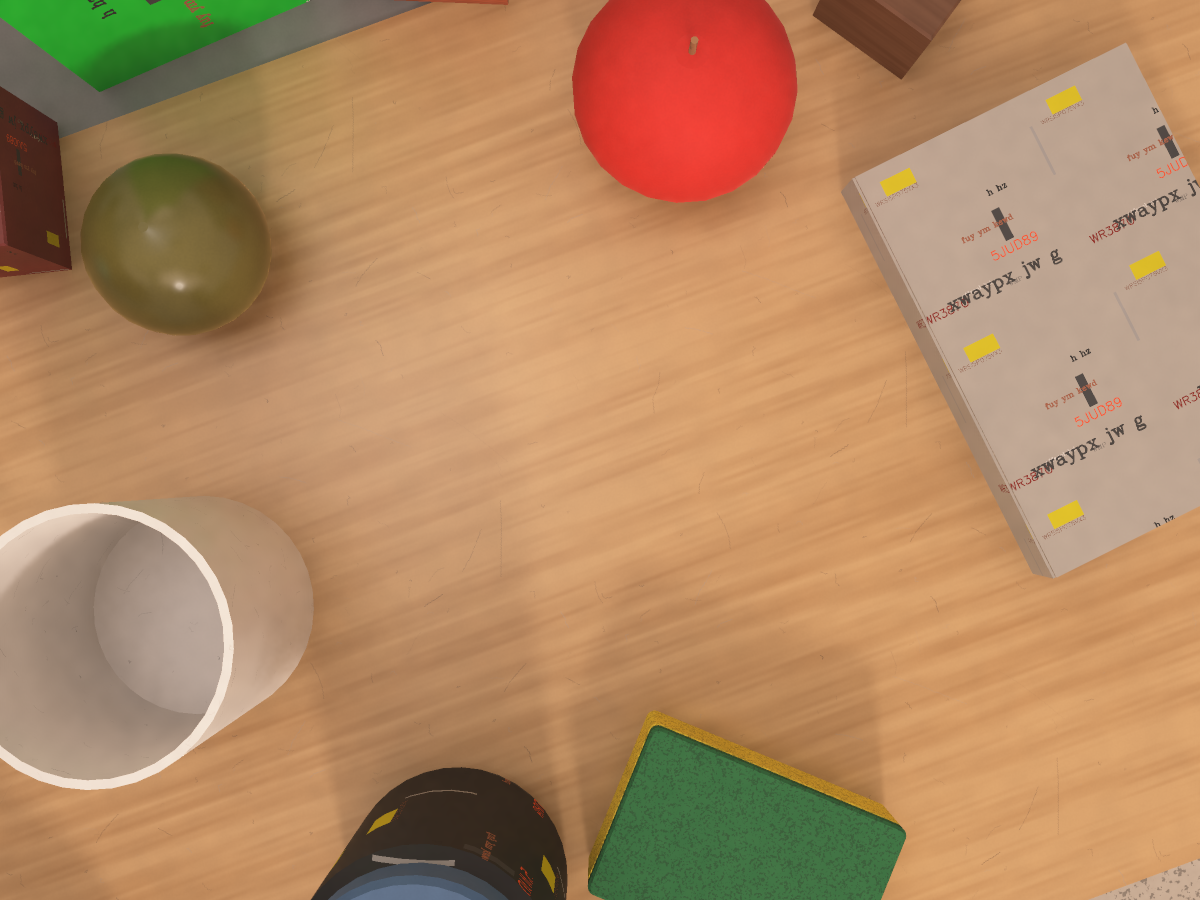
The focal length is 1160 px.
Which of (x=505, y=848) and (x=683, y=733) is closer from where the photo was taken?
(x=505, y=848)

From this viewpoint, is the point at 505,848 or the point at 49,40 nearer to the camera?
the point at 505,848

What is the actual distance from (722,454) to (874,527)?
2.65 inches

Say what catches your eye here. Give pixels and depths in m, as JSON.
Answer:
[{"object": "sponge", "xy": [735, 827], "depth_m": 0.428}]

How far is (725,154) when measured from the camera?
0.403m

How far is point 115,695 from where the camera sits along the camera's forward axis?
444mm

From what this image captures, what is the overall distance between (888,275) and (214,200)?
256 millimetres

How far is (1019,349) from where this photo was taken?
442mm

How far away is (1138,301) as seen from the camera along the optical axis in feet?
1.450

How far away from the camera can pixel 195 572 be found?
0.458m

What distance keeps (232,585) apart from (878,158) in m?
0.296

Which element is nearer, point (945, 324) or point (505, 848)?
point (505, 848)

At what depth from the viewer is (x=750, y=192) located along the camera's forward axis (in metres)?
0.465

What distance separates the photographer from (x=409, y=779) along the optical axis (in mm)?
453

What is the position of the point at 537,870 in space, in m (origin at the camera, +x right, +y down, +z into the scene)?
(-0.021, 0.141, 0.389)

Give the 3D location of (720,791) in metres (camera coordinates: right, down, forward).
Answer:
(0.045, 0.126, 0.428)

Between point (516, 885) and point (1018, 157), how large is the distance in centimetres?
32.1

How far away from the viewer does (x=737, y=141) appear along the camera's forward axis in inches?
15.79
